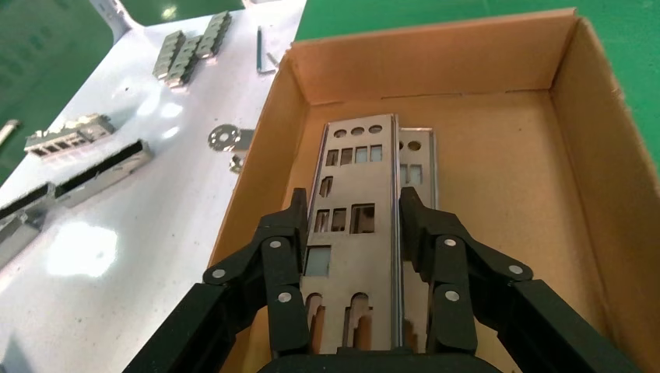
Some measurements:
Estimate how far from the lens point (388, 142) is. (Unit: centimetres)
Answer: approx. 19.8cm
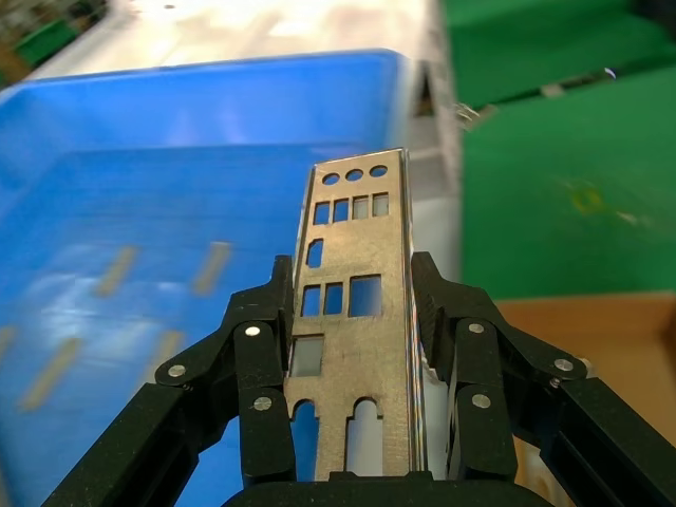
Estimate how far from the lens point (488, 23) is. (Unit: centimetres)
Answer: approx. 121.1cm
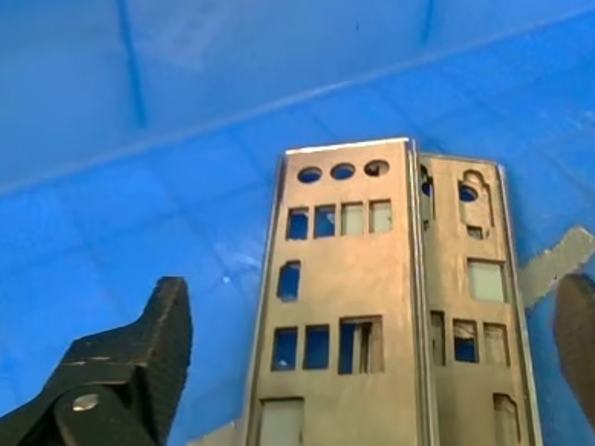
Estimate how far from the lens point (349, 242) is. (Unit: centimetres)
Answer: approx. 19.9cm
